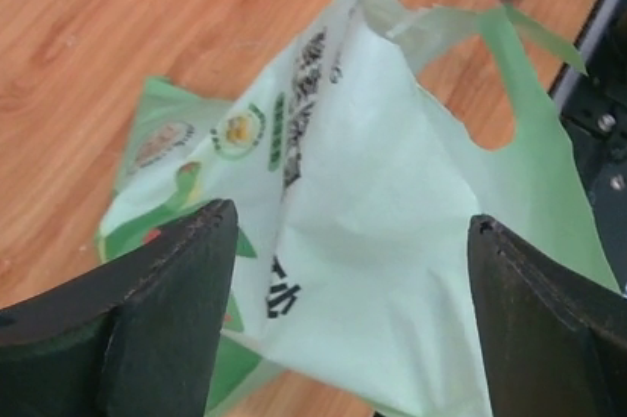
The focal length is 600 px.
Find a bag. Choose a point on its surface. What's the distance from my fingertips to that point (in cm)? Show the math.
Where the fingertips would meet: at (349, 221), depth ~ 14.9 cm
Bag: at (354, 179), depth ~ 26.3 cm
Ahead = object depth - fingertip depth = 26.3 - 14.9 = 11.4 cm
Right of the fingertips ~ 0.2 cm
Down from the fingertips ~ -0.4 cm
Total distance = sqrt(ahead**2 + right**2 + down**2) = sqrt(11.4**2 + 0.2**2 + (-0.4)**2) = 11.4 cm
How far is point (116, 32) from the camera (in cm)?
47.9
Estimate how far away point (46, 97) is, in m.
0.454
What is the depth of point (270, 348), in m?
0.268
